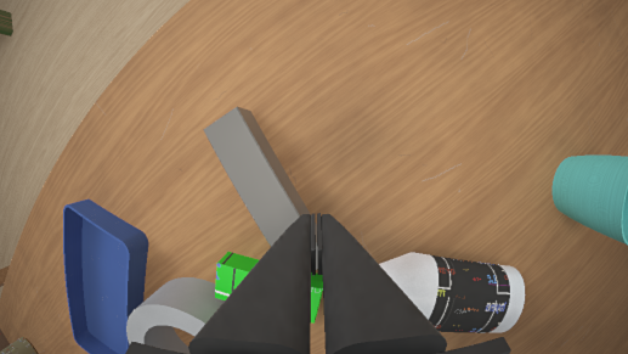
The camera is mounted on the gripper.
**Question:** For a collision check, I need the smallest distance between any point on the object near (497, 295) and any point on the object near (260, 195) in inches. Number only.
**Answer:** 0.7

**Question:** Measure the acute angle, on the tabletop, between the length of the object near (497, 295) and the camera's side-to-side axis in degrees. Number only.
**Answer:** 12

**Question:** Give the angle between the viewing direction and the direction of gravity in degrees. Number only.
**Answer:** 9

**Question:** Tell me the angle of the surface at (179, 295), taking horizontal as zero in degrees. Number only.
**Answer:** 90

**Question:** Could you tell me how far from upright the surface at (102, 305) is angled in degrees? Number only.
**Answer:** 90

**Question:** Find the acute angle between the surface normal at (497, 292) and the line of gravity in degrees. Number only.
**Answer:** 37

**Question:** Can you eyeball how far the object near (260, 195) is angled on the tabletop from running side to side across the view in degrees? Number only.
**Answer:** 60

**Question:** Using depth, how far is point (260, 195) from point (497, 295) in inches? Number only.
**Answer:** 6.6

